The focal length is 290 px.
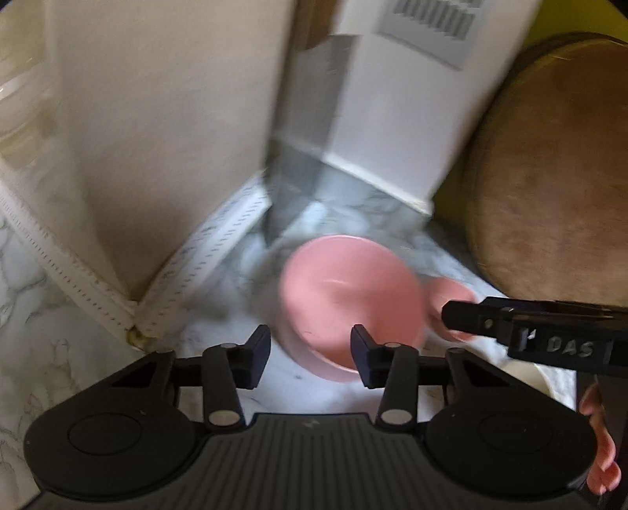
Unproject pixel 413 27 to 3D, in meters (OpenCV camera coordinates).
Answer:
(0.086, -0.199, 0.179)

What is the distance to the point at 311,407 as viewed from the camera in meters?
0.208

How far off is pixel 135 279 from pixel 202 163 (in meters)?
0.073

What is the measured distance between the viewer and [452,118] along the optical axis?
22.6cm

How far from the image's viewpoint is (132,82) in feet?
0.239

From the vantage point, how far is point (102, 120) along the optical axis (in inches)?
2.77

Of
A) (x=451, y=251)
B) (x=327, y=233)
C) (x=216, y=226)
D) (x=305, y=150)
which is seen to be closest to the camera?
(x=216, y=226)

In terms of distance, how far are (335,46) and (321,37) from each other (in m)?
0.027

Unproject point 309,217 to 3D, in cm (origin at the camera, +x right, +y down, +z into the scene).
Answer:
(-0.3, -4.8, 32.6)

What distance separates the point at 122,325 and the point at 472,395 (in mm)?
180

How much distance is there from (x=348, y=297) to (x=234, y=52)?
218 millimetres

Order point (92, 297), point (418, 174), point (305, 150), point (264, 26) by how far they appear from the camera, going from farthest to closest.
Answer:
1. point (418, 174)
2. point (305, 150)
3. point (92, 297)
4. point (264, 26)

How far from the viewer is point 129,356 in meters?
0.189

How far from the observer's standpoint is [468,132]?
22.8cm

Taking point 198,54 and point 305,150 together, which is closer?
point 198,54

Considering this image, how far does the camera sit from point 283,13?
0.395ft

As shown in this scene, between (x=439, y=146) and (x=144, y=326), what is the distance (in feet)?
0.945

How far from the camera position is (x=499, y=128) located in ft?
0.635

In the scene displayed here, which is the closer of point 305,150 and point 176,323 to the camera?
point 176,323

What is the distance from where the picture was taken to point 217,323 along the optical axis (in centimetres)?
22.8

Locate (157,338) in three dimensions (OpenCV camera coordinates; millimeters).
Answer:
(-94, 47, 158)

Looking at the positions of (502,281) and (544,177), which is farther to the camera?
(502,281)

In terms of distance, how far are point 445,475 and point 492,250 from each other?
0.320 meters
